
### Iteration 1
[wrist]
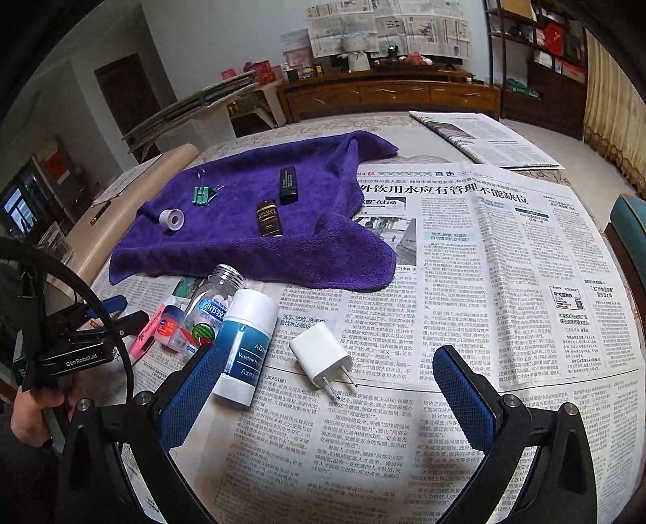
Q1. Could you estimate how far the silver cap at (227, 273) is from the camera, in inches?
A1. 7.5 inches.

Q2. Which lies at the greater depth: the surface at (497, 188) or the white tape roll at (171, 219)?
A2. The white tape roll at (171, 219).

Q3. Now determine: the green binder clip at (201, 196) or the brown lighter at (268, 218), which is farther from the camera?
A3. The green binder clip.

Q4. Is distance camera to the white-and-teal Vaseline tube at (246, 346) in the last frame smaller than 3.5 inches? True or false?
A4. False.


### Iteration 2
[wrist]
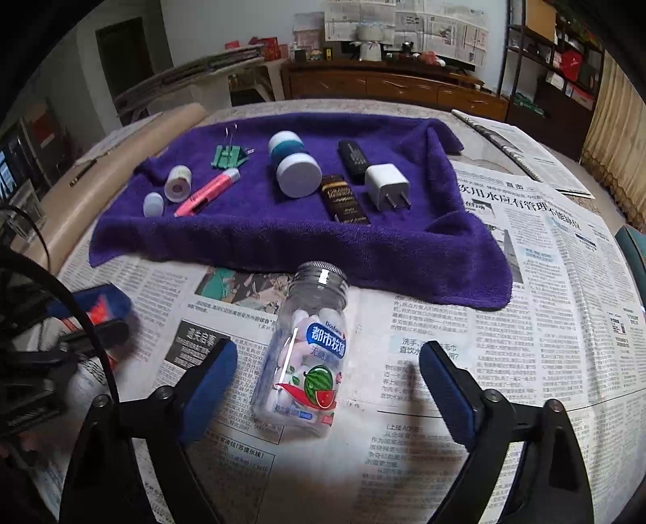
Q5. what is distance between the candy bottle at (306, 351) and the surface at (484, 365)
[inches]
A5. 4.2 inches.

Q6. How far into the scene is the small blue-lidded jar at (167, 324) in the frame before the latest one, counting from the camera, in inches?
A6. 7.2 inches.

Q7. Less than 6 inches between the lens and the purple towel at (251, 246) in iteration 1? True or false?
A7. False.

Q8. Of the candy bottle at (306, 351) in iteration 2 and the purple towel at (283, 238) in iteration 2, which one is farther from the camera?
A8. The purple towel.

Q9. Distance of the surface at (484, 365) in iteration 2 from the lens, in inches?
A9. 4.7 inches.

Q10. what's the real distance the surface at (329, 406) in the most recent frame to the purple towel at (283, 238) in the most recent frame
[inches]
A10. 3.7 inches.

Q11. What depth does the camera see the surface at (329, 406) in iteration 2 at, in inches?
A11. 3.6 inches.

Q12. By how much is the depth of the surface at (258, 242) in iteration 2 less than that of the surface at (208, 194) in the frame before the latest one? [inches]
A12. 6.9 inches.

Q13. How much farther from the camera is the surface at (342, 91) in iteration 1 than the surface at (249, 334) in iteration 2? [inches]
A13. 57.0 inches.

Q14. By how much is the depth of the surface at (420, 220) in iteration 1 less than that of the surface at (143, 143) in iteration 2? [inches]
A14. 3.6 inches.

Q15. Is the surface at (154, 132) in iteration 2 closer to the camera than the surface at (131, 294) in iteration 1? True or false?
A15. False.

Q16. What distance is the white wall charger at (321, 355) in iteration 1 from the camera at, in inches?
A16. 5.4 inches.

